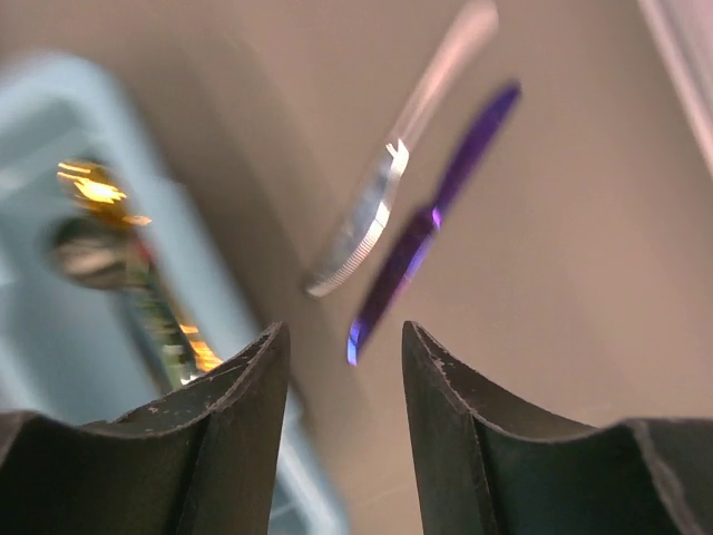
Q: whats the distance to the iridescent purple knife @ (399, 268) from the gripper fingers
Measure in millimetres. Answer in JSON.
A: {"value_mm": 146}
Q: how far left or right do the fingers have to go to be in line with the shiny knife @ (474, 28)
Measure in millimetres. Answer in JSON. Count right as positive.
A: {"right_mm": 78}
